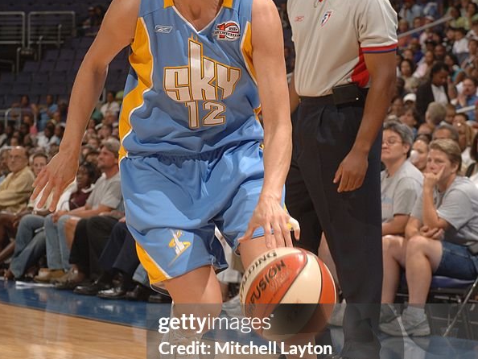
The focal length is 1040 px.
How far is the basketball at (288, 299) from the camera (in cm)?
298.6
